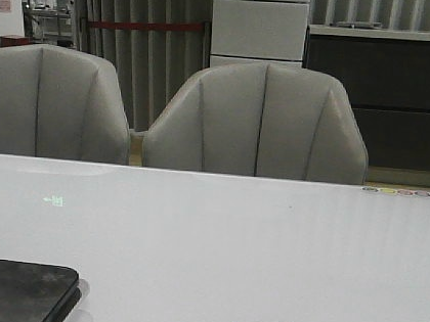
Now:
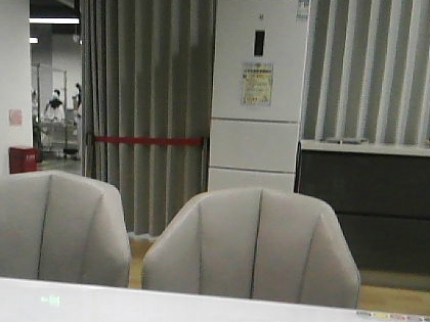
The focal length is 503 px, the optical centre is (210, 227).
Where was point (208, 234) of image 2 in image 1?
[210, 113]
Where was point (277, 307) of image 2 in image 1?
[282, 185]
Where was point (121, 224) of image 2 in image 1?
[118, 102]
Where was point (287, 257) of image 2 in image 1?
[292, 137]
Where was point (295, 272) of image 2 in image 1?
[300, 153]
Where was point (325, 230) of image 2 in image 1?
[334, 107]
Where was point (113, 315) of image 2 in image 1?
[112, 188]
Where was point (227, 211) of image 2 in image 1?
[231, 88]
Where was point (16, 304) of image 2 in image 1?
[13, 176]
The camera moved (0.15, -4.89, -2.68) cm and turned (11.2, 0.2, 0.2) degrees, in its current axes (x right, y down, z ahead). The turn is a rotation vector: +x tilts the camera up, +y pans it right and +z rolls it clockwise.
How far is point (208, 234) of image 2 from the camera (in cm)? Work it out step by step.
In image 1: (210, 113)
Lens distortion: small
Without the rotation = (210, 113) rotated by (-11.2, -0.2, -0.2) degrees = (208, 213)
Shift in y = 213 − 234 = -21 px
Pixels from centre = 213 − 227 = -14 px
Depth = (focal length × move down − pixels from centre × move ahead) ÷ shift = (503 × (-4.89) − (-14) × (-2.68)) ÷ (-21) = (-2459.67 − 37.52) ÷ (-21) = -2497.19 ÷ (-21) = 118.9 cm
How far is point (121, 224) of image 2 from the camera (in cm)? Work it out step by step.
In image 1: (118, 102)
Lens distortion: small
Without the rotation = (118, 102) rotated by (-11.2, -0.2, -0.2) degrees = (119, 203)
Shift in y = 203 − 224 = -21 px
Pixels from centre = 203 − 227 = -24 px
Depth = (focal length × move down − pixels from centre × move ahead) ÷ shift = (503 × (-4.89) − (-24) × (-2.68)) ÷ (-21) = (-2459.67 − 64.32) ÷ (-21) = -2523.99 ÷ (-21) = 120.2 cm
